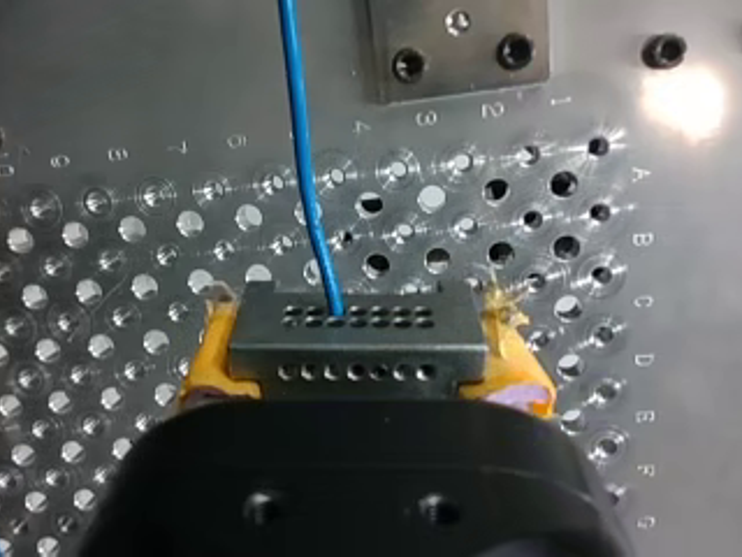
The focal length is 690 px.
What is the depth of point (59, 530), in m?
0.270
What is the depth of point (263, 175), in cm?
22.6
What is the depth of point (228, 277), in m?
0.237
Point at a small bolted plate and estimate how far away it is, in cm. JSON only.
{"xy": [453, 47], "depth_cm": 20.6}
